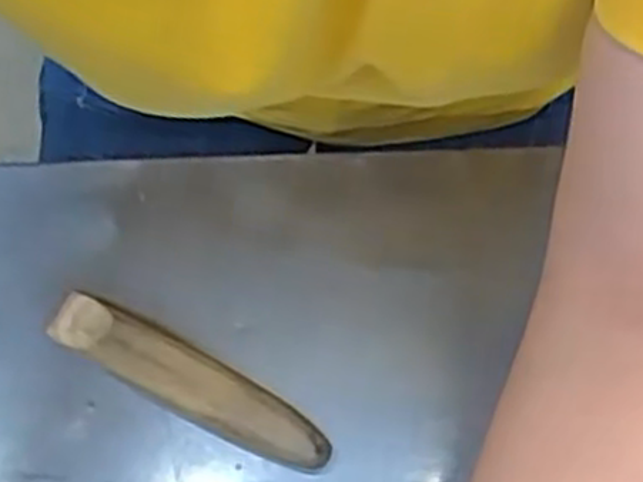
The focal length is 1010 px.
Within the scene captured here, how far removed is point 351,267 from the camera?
0.464 metres

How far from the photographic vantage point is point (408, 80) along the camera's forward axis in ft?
1.095

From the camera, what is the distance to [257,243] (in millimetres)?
468

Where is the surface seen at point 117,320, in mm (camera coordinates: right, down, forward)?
(-88, 34, 439)

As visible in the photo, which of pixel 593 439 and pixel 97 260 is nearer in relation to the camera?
pixel 593 439

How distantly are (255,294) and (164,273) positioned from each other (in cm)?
4.4

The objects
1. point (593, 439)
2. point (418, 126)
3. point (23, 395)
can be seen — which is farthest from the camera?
point (418, 126)

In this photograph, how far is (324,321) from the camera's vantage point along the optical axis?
0.453 meters

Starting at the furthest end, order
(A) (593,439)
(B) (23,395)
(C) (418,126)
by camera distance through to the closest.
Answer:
(C) (418,126) > (B) (23,395) > (A) (593,439)

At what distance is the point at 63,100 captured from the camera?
601 millimetres

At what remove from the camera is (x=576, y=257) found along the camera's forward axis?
0.880 feet

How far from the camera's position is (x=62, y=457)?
43.5 centimetres

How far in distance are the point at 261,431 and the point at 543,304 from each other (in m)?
0.176

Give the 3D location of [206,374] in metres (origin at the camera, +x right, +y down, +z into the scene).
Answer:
(-0.049, 0.056, 0.427)

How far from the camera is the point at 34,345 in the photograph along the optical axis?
45.4 centimetres

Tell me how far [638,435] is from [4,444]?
290mm

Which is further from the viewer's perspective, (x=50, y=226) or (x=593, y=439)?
(x=50, y=226)

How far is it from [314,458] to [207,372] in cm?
5.7

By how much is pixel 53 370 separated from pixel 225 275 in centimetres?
8.7

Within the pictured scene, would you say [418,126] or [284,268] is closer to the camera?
[284,268]

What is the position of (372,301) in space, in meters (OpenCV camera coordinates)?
(0.023, 0.028, 0.458)

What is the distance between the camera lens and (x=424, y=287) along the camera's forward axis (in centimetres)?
45.9

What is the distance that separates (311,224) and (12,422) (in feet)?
0.524
